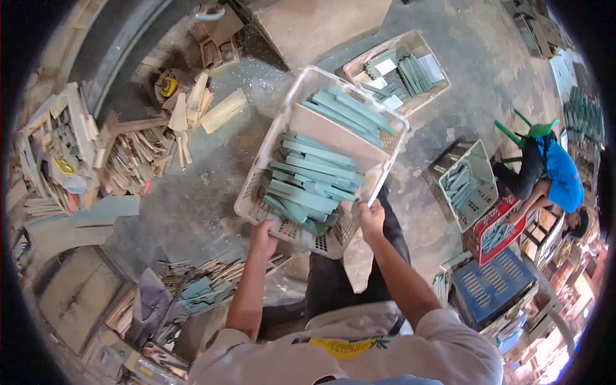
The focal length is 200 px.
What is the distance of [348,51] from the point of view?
817 mm

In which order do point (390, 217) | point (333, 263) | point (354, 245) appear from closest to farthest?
point (333, 263) → point (390, 217) → point (354, 245)

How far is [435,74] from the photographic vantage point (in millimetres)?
734

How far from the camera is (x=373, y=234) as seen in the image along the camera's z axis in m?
0.49

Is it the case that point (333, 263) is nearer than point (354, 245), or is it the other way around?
point (333, 263)

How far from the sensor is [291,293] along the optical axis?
5.111 feet

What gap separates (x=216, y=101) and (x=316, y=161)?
784mm

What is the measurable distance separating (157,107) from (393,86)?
4.243ft

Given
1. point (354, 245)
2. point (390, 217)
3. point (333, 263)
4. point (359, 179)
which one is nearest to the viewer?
point (359, 179)

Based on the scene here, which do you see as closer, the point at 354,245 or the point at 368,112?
the point at 368,112

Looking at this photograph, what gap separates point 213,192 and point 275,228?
2.732 feet

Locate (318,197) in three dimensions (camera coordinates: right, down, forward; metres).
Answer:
(0.023, 0.005, 0.579)

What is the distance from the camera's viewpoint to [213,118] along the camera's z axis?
3.148 ft

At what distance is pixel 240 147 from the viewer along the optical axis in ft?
3.50

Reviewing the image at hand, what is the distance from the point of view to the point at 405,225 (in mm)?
1261

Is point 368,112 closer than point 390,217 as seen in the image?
Yes

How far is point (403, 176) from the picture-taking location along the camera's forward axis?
1.11 metres

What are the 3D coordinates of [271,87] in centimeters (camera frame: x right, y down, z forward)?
(-20.3, -56.1, 89.8)

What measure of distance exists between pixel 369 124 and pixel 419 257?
1322mm

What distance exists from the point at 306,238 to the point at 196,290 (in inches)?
53.60

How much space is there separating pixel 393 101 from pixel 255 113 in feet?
2.40

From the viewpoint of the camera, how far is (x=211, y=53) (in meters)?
0.78

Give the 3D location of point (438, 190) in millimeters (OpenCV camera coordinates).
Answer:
(855, -35, 1136)
